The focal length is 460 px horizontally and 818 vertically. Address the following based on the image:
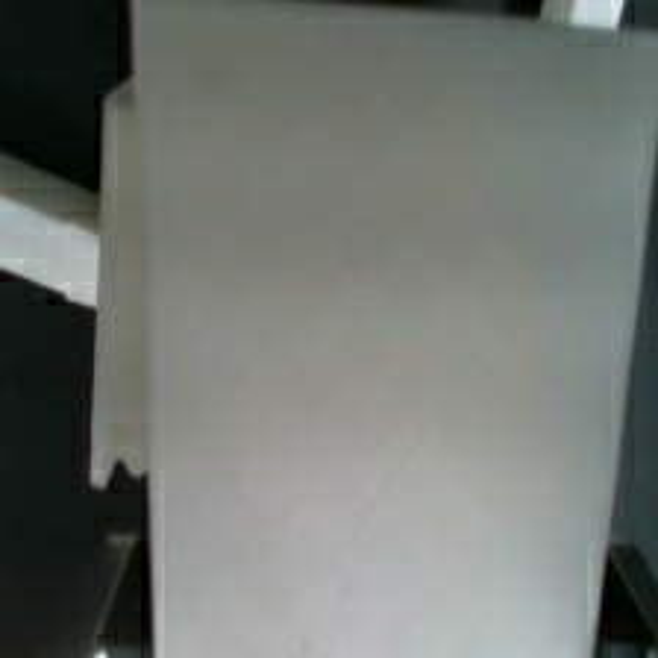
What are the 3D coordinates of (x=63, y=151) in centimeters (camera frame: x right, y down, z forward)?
(-13.3, -4.8, 23.0)

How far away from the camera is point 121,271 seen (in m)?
0.11

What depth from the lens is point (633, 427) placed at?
0.28 meters

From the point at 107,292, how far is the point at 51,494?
0.672 ft

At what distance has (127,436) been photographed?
0.384ft

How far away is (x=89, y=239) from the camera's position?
21.0 cm

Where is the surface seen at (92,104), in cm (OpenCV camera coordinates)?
(-11.7, -6.0, 22.5)

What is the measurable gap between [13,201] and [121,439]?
0.446 ft

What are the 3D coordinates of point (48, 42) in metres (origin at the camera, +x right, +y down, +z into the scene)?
(-0.134, -0.074, 0.219)

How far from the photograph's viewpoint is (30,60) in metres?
0.22

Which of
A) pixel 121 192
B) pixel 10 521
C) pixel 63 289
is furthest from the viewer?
pixel 10 521

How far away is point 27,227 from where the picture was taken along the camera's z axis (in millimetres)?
208

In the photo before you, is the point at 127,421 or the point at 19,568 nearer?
the point at 127,421

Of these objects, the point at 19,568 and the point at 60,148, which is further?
the point at 19,568

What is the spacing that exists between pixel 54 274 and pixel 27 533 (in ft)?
0.39

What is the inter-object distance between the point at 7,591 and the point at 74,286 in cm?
15.1

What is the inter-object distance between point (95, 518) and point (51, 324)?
0.07 metres

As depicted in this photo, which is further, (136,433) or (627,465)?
(627,465)

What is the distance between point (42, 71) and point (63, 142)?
0.065 ft

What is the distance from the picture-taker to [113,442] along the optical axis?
11.8 cm

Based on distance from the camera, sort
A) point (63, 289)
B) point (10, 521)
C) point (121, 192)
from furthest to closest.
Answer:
point (10, 521)
point (63, 289)
point (121, 192)

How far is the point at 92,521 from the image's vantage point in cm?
27.7

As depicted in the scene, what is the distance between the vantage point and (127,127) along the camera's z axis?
4.04 inches
